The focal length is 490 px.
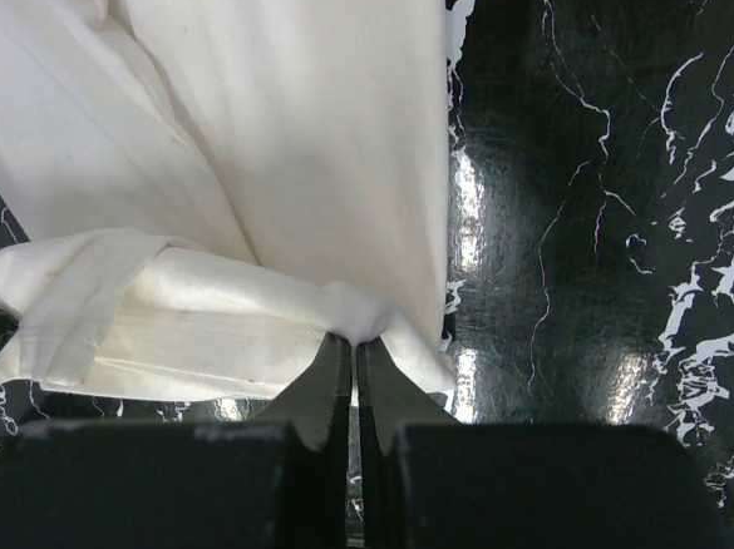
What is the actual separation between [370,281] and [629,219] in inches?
4.60

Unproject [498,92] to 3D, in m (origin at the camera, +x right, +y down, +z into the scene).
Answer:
(0.051, -0.071, 0.190)

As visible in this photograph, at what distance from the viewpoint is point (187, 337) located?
6.68 inches

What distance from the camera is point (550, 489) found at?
0.03 meters

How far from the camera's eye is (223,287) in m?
0.16

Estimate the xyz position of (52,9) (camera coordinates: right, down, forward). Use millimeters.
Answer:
(-129, -109, 197)

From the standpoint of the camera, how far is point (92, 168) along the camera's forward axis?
0.24 metres

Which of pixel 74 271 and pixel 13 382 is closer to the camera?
pixel 74 271

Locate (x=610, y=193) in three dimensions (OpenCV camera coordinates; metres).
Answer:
(0.101, -0.034, 0.204)

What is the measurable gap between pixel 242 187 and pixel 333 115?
55 millimetres

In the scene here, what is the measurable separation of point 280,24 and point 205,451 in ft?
0.62

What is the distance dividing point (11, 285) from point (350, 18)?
174 millimetres

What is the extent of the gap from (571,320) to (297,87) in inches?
6.60

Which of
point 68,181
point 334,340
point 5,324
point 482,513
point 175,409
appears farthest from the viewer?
point 175,409

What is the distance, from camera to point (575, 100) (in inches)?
7.36

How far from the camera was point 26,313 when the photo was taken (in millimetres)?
198

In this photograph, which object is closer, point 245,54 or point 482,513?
point 482,513

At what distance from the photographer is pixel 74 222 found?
0.25 meters

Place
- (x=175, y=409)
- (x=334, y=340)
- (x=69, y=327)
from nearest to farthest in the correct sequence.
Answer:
(x=334, y=340) → (x=69, y=327) → (x=175, y=409)

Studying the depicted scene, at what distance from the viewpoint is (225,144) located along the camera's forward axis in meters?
0.21

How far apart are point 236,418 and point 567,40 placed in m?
0.28

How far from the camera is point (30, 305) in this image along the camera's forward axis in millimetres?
198
